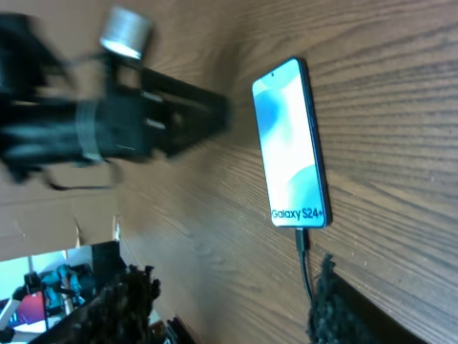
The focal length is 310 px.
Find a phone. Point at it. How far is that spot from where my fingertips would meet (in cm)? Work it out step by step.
Where the fingertips would meet: pixel (235, 284), depth ≈ 9.5 cm
Phone: pixel (299, 199), depth ≈ 29.4 cm
Ahead = object depth - fingertip depth = 29.4 - 9.5 = 19.9 cm
Right of the fingertips ≈ 6.0 cm
Down from the fingertips ≈ -0.8 cm
Total distance = √(ahead² + right² + down²) = √(19.9² + 6.0² + (-0.8)²) = 20.8 cm
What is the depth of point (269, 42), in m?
0.32
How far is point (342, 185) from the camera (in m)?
0.26
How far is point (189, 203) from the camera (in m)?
0.51
